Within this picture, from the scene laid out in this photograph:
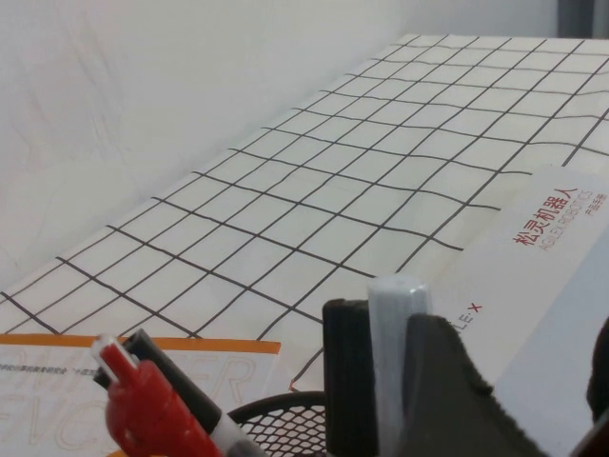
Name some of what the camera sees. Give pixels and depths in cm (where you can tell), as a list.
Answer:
- red pen (144, 405): 12.4 cm
- clear-capped pen (395, 362)
- black marker (347, 382)

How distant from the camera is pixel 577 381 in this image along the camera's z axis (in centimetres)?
25.2

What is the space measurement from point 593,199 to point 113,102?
34.3 cm

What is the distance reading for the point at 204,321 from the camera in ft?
1.15

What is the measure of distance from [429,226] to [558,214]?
78 mm

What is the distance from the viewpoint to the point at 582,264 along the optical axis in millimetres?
307

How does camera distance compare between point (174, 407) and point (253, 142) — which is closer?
point (174, 407)

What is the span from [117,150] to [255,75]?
158mm

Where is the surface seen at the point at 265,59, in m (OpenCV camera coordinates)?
(-0.032, -0.168, 0.550)

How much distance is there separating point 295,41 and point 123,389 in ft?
1.66

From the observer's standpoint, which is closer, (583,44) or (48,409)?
(48,409)

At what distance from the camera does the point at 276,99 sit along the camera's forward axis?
57.5 centimetres

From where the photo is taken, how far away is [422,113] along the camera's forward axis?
0.52 meters

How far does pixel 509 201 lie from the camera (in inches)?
14.30

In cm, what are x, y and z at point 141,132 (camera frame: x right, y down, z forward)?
(-12.8, -8.5, 47.3)

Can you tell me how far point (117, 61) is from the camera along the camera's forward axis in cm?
44.0

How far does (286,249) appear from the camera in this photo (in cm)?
39.5

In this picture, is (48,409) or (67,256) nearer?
(48,409)
